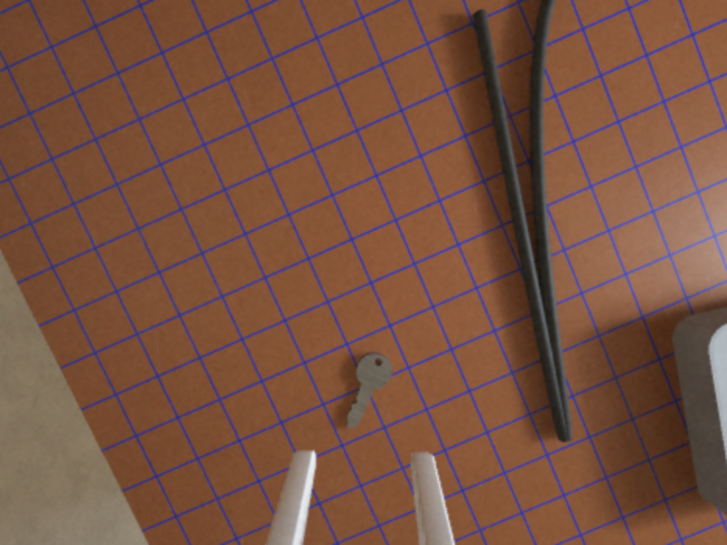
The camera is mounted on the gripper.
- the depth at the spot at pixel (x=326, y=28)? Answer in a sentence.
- The depth is 191 mm.
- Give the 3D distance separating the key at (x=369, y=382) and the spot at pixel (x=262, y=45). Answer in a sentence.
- The distance is about 184 mm.
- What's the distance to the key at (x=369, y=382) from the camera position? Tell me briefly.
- Estimated at 199 mm.
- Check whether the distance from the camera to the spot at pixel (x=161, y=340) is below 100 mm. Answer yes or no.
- no
